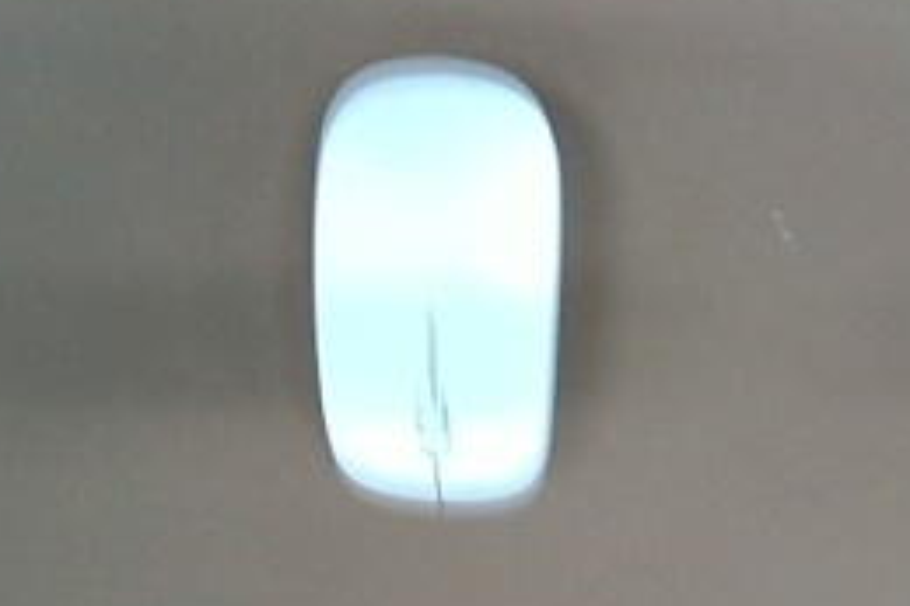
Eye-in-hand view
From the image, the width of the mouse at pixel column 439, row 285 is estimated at 6.0cm.
